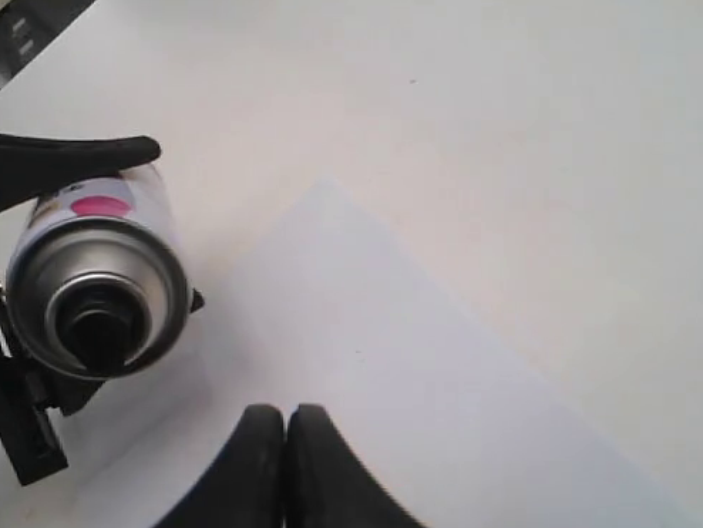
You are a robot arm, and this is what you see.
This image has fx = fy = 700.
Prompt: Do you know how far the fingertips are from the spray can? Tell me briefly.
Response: Looks like 5.5 inches.

